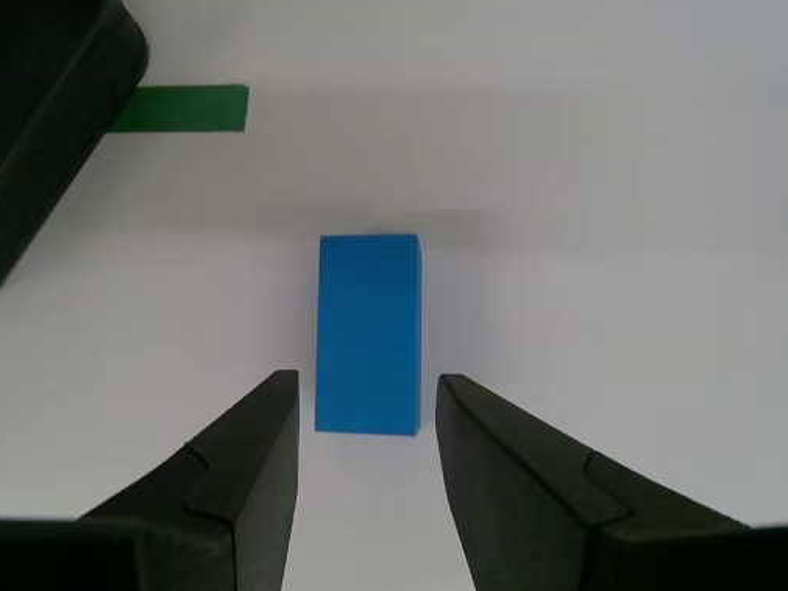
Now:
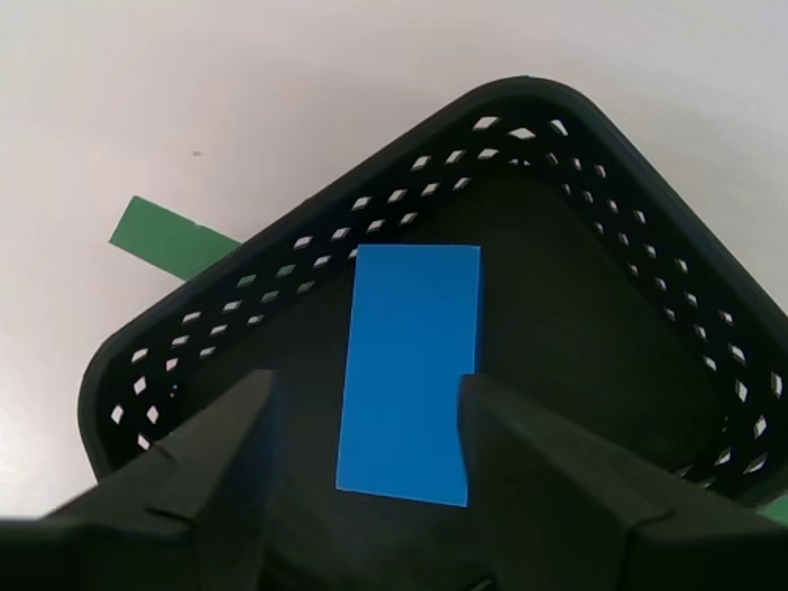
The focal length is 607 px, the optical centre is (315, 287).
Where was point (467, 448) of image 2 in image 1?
on the gripper
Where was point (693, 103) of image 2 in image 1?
out of view
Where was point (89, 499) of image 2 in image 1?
on the gripper
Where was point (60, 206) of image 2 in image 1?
out of view
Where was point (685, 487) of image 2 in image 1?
on the gripper
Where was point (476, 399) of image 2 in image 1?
on the gripper
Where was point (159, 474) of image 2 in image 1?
on the gripper
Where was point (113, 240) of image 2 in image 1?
out of view
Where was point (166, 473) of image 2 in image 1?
on the gripper
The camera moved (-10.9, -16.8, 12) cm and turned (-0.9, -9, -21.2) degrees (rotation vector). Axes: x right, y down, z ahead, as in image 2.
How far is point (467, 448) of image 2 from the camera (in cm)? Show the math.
Same point in image 1: it moves with the camera, so can't triangulate
Estimated depth ≈ 10.2 cm
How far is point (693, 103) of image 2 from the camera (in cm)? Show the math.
Same point in image 1: out of view, so can't triangulate
Estimated depth ≈ 21.9 cm
